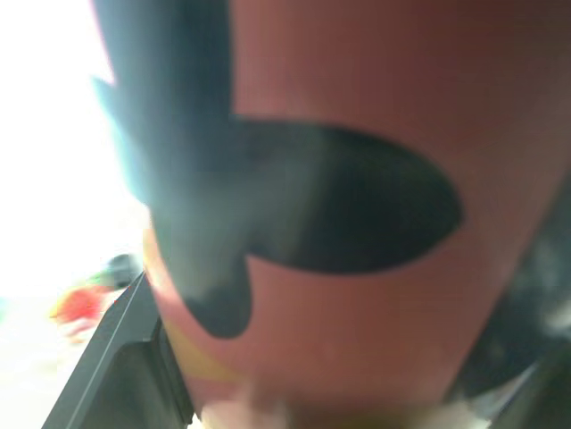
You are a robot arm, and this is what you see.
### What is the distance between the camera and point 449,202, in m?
0.048

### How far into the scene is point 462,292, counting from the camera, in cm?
5.6

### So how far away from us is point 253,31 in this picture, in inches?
1.6

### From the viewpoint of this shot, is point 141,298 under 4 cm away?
No.

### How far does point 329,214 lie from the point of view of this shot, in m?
0.050

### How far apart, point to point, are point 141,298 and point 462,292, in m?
0.060

